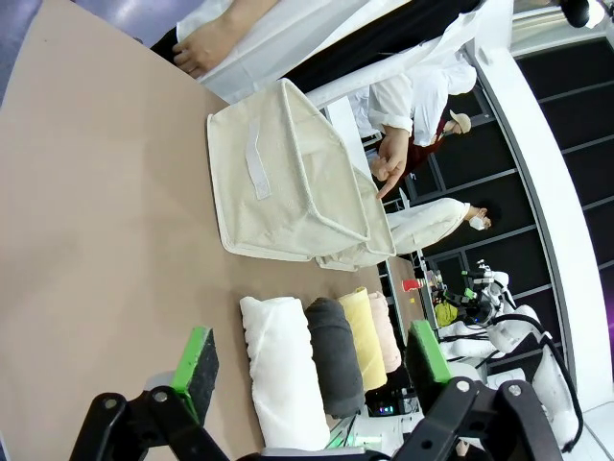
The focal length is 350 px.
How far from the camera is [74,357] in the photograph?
0.216m

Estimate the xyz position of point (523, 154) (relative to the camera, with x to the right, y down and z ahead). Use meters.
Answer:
(2.490, -0.941, 3.373)

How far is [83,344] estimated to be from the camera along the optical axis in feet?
0.749

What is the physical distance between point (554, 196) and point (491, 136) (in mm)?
1029

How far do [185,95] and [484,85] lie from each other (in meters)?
4.307

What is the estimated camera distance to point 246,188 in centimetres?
44.5

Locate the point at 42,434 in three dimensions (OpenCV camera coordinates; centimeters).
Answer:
(-18.6, 14.0, 16.4)

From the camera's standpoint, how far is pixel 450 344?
2012 millimetres

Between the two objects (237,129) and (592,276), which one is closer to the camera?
(237,129)

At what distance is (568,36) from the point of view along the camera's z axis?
2936 mm

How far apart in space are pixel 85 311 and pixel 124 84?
0.263m

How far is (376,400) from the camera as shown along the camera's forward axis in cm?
227.4

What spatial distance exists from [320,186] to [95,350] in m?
0.546

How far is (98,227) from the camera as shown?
27.5 cm

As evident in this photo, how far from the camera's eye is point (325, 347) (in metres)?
0.550

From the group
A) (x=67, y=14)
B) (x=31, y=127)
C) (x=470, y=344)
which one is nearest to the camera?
(x=31, y=127)

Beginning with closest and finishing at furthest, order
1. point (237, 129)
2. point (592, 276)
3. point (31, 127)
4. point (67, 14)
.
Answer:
1. point (31, 127)
2. point (67, 14)
3. point (237, 129)
4. point (592, 276)

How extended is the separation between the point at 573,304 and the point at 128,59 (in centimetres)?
428.3

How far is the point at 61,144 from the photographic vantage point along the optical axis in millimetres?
252

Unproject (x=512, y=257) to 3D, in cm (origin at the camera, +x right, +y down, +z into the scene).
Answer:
(242.1, 25.3, 357.9)

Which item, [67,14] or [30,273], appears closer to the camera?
[30,273]

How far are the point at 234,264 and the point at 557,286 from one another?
405.9 centimetres

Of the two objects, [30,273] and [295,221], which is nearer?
[30,273]
